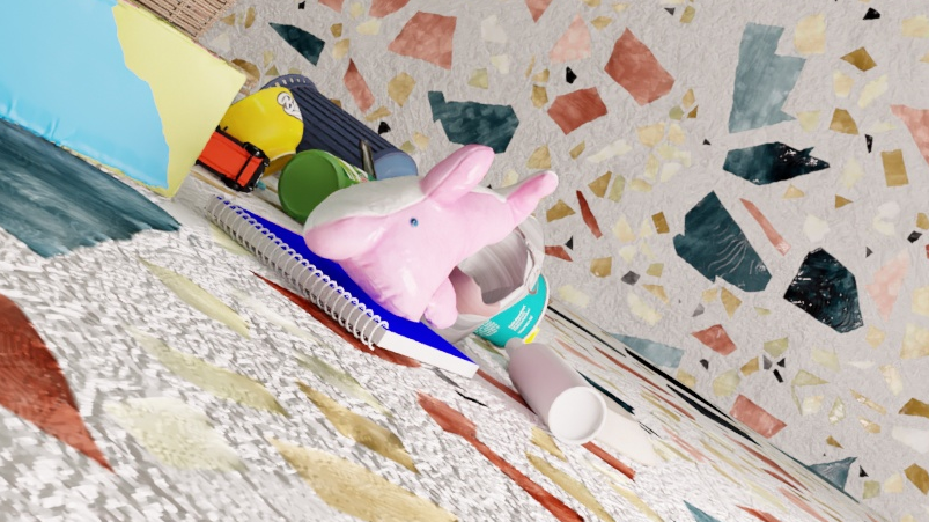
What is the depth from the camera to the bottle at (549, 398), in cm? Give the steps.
Opposite edges: (507, 344), (596, 433)
Physical size across the view ≈ 11.6 cm
Apparent size = √((596 − 507)² + (433 − 344)²) = 126 px
Focal length ≈ 1060 px
Distance from the camera = focal length × physical size ÷ apparent size = 1060 × 11.6 ÷ 126 = 97.6 cm
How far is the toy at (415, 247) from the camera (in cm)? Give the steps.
Opposite edges: (489, 148), (386, 310)
Physical size across the view ≈ 15.9 cm
Apparent size = √((489 − 386)² + (310 − 148)²) = 192 px
Distance from the camera = focal length × physical size ÷ apparent size = 1060 × 15.9 ÷ 192 = 87.8 cm
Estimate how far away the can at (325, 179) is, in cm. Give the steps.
Opposite edges: (283, 211), (353, 165)
Physical size across the view ≈ 9.8 cm
Apparent size = √((353 − 283)² + (211 − 165)²) = 84 px
Distance from the camera = focal length × physical size ÷ apparent size = 1060 × 9.8 ÷ 84 = 123.7 cm
